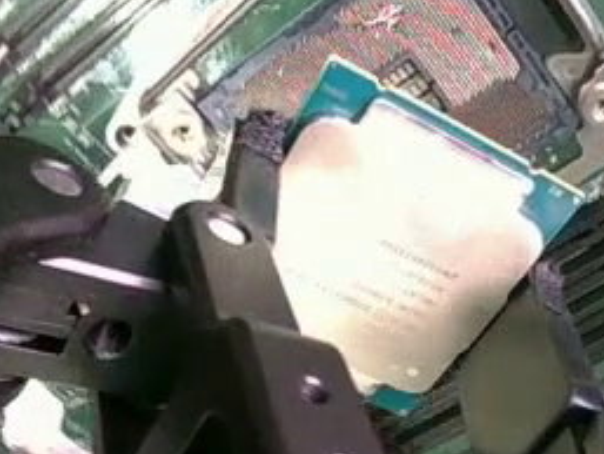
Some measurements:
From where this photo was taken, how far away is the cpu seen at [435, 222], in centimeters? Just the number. 14.4
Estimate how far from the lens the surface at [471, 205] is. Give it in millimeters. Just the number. 143
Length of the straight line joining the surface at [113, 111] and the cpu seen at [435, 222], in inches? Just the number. 3.2
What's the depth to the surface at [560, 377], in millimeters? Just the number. 129
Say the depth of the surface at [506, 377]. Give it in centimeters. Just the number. 14.2
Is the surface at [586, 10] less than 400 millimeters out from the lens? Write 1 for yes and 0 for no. 1
